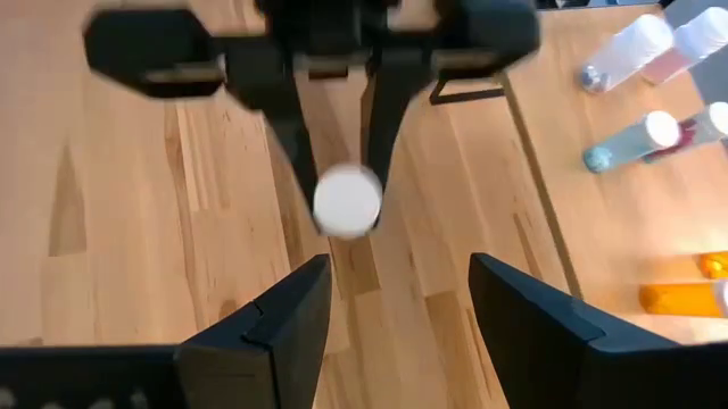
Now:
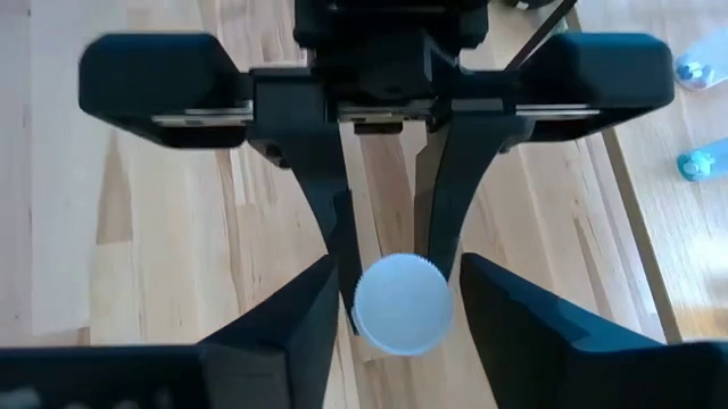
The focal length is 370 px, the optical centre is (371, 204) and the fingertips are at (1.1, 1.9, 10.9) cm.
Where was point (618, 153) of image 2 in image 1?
[530, 148]
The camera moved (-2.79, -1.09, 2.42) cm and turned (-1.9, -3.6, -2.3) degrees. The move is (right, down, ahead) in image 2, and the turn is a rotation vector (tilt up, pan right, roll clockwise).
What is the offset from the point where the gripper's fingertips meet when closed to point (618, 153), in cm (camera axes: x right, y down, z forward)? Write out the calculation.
Same point in image 1: (530, 148)
Lens distortion: small
Corrected for the turn = (530, 148) rotated by (1.9, 3.6, 2.3) degrees = (562, 141)
Shift in x = 562 - 618 = -56 px
Pixels from centre = 562 - 371 = 191 px
Depth = (focal length · move right - pixels from centre · move ahead) / shift = (370 · (-2.79) - 191 · 2.42) / (-56) = (-1032.3 - 462.22) / (-56) = -1494.52 / (-56) = 26.7 cm
Right of the camera ≈ 18.1 cm
Down from the camera ≈ -3.7 cm
Offset = (right, down, depth) - fingertips = (18.1, -3.7, 26.7) - (1.1, 1.9, 10.9) = (17.0, -5.6, 15.8) cm
Between the fingers? no
